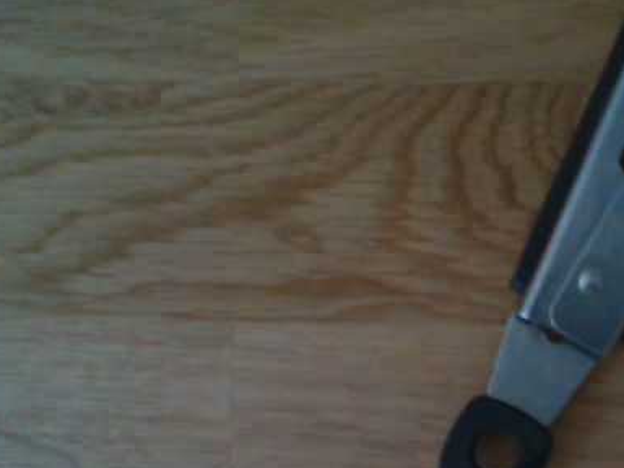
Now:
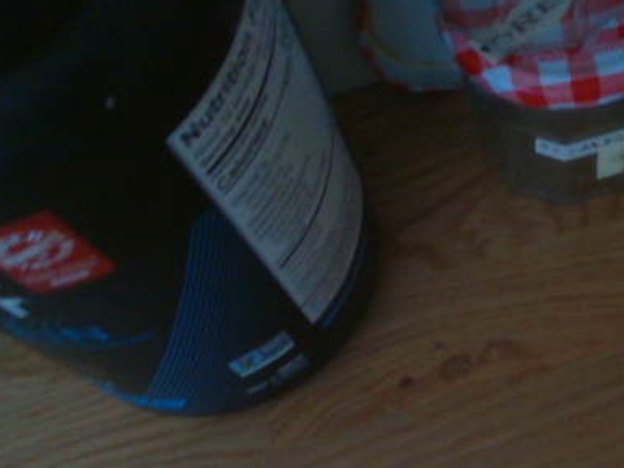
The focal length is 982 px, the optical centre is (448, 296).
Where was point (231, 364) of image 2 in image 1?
out of view
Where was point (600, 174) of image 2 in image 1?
out of view
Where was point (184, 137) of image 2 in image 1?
out of view
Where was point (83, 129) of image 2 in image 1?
out of view
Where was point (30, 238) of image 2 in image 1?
out of view
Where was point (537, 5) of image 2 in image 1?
out of view
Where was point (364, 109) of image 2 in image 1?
out of view
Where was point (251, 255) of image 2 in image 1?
out of view
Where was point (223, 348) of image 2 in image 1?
out of view
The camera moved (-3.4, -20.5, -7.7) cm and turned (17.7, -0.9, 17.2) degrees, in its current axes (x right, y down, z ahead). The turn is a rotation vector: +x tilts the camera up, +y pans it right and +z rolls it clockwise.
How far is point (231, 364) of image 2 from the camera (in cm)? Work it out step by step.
Same point in image 1: out of view, so can't triangulate
Depth by eye ≈ 30.5 cm
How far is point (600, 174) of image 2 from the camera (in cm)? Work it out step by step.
Same point in image 1: out of view, so can't triangulate
Depth by eye ≈ 35.3 cm
